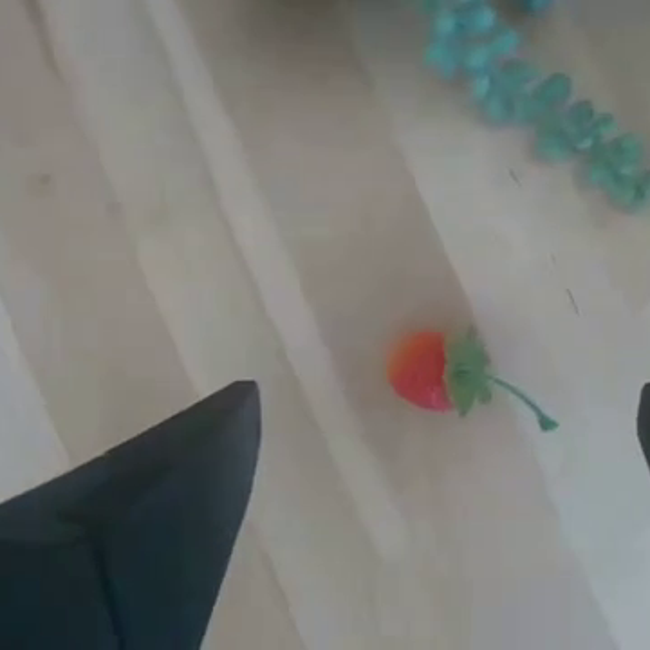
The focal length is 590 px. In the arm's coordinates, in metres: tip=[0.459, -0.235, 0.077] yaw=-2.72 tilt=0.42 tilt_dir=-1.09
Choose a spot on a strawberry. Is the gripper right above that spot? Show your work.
Strawberry: at (441, 376)
Going straight down, the gripper lands at: (424, 400)
Offset right in the image: about 0.006 m
Offset up in the image: about 0.007 m
Image right, in the arm's axes = (cos(yaw), sin(yaw)) = (cos(-2.72), sin(-2.72)) = (-0.912, -0.409)
Image up, in the arm's axes = (-sin(yaw), cos(yaw)) = (0.409, -0.912)
Move = offset right * image right + offset up * image up = 0.006 * (-0.912, -0.409) + 0.007 * (0.409, -0.912) = (-0.003, -0.009) m
Goal = tip + move = (0.459, -0.235) + (-0.003, -0.009) = (0.456, -0.244) m
Distance to move = sqrt((-0.003)^2 + (-0.009)^2) = 0.009 m
Lined up (within 0.02 m)? 0.009 < 0.02, so yes
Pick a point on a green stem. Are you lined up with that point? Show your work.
Green stem: at (549, 425)
Going straight down, the gripper lands at: (424, 400)
Offset right in the image: about 0.040 m
Offset up in the image: about -0.008 m
Image right, in the arm's axes = (cos(yaw), sin(yaw)) = (cos(-2.72), sin(-2.72)) = (-0.912, -0.409)
Image up, in the arm's axes = (-sin(yaw), cos(yaw)) = (0.409, -0.912)
Move = offset right * image right + offset up * image up = 0.040 * (-0.912, -0.409) + (-0.008) * (0.409, -0.912) = (-0.040, -0.009) m
Goal = tip + move = (0.459, -0.235) + (-0.040, -0.009) = (0.419, -0.244) m
Distance to move = sqrt((-0.040)^2 + (-0.009)^2) = 0.041 m
Lined up (within 0.02 m)? 0.041 >= 0.02, so no
